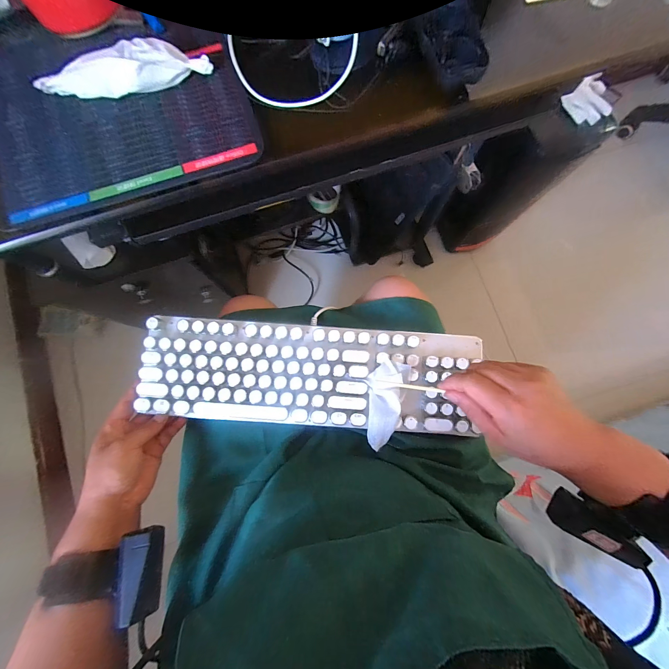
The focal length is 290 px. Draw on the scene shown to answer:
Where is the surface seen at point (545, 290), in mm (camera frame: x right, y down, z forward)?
(1320, -278, 1826)

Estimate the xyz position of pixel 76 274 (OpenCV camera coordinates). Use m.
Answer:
(-0.468, -0.108, 0.529)

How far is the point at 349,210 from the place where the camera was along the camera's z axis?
2.558 feet

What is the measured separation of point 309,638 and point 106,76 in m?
0.482

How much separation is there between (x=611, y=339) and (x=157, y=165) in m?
2.028

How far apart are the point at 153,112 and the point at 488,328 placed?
40.70 inches

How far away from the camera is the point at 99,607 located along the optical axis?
0.837 feet

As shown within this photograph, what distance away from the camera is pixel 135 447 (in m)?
0.319

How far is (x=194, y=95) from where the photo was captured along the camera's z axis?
0.295m

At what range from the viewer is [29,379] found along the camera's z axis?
874 mm

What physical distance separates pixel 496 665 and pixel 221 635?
0.514ft

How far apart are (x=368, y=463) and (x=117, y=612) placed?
0.857 feet

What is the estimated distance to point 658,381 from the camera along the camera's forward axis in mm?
1302

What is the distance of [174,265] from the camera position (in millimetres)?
612

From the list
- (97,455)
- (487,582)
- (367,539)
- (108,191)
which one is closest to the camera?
(487,582)

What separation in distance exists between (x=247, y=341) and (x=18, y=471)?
104.0 centimetres

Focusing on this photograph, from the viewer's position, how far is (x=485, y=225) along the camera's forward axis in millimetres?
891

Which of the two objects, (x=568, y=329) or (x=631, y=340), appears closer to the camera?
(x=631, y=340)

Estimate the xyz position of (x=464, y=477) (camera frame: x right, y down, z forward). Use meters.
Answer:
(0.155, 0.170, 0.348)

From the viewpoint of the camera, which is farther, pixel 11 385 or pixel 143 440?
pixel 11 385

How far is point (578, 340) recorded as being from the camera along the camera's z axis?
169.9 centimetres

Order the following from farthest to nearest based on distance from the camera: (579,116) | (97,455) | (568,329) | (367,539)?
(568,329), (579,116), (97,455), (367,539)
